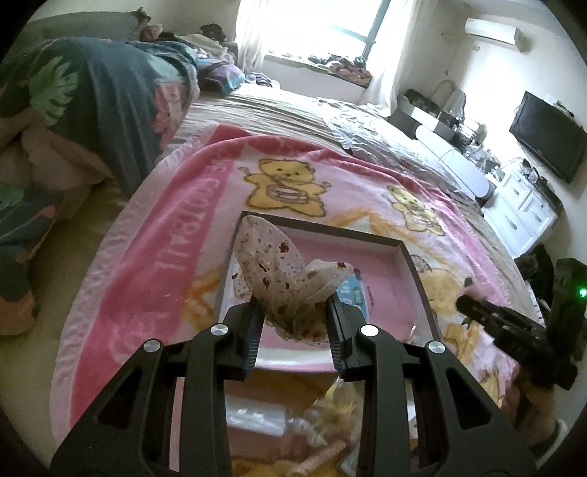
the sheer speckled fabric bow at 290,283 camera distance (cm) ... 10.8
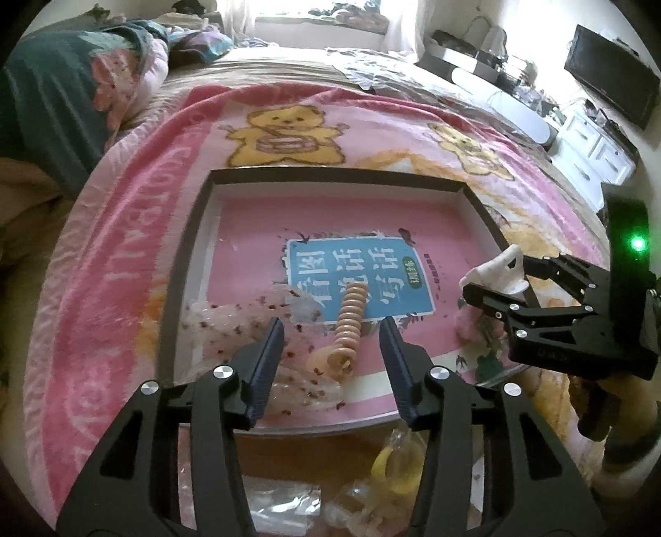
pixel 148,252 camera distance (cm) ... 20.1
